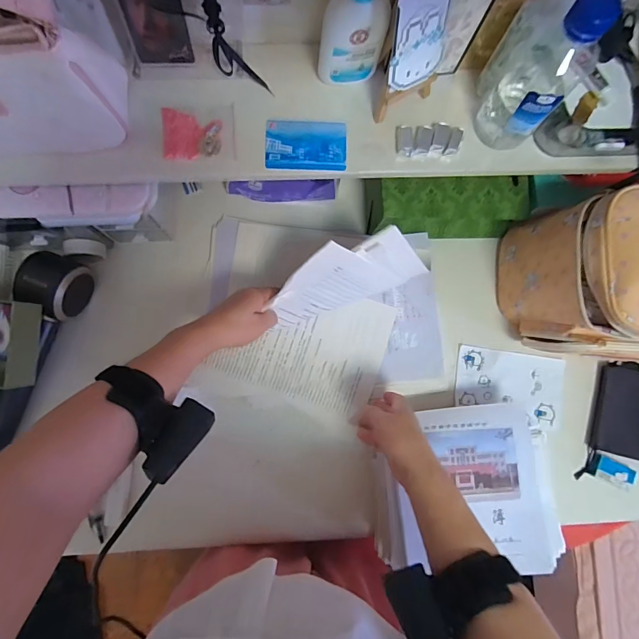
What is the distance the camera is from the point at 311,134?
16.76 inches

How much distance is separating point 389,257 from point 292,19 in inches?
10.12

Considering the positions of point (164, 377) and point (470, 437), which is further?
point (470, 437)

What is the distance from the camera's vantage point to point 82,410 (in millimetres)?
297

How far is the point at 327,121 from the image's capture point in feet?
1.474

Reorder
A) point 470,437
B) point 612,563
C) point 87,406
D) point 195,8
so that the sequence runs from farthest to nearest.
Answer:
point 612,563 > point 470,437 > point 195,8 > point 87,406

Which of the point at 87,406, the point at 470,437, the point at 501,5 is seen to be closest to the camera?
the point at 87,406

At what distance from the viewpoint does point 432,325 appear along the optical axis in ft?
1.800

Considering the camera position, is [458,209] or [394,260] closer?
[394,260]

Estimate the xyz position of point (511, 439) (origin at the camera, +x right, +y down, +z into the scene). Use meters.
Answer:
(0.233, 0.147, 0.491)

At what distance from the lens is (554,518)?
0.474 m

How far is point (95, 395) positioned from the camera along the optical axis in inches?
12.20

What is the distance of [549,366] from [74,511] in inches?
22.70

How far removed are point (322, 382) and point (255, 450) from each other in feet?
0.411

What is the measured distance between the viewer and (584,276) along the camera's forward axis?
43.6 cm

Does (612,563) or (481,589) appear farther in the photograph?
(612,563)

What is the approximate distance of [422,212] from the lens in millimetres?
510

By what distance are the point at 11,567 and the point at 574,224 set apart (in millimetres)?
569

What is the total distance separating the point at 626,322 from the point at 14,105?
60.6 centimetres

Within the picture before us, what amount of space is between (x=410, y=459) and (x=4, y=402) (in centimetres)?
48.6

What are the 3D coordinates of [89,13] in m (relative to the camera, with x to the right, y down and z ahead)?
(-0.213, -0.282, 0.371)

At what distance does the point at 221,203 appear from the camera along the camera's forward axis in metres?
0.557

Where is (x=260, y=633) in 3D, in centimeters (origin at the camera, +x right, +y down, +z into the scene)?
(-5.0, 26.8, 33.4)
